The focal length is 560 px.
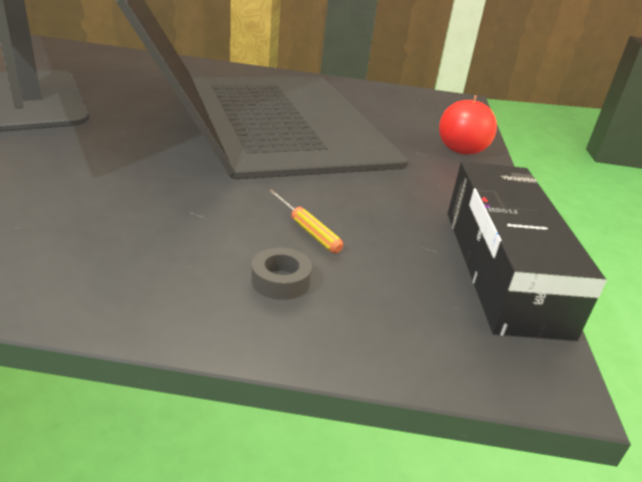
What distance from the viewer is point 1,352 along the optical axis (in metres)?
0.427

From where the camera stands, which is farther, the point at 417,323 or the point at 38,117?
the point at 38,117

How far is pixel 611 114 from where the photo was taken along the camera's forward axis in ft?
7.845

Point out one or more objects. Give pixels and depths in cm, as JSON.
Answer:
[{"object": "box", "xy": [522, 254], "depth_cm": 46.7}, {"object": "screwdriver", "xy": [314, 227], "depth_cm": 57.4}]

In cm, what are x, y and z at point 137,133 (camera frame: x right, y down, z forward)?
(-25.0, -14.7, 76.0)

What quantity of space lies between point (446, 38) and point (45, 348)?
2.535m

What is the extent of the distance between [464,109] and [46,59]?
72.8cm

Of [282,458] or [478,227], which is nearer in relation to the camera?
[478,227]

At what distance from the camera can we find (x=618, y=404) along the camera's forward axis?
1.278m

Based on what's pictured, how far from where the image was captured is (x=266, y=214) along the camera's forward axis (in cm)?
61.4

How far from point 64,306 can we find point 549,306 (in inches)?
15.82

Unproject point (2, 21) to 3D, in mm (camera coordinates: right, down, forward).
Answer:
(-281, -193, 491)

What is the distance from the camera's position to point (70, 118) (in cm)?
75.3

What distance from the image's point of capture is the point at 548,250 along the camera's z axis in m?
0.477

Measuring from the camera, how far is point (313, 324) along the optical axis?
18.53 inches

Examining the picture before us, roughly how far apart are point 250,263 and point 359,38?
155.1 cm

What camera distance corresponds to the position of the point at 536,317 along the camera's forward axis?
0.472 metres

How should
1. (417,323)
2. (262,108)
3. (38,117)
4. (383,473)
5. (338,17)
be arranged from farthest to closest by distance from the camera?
(338,17) > (383,473) > (262,108) > (38,117) > (417,323)
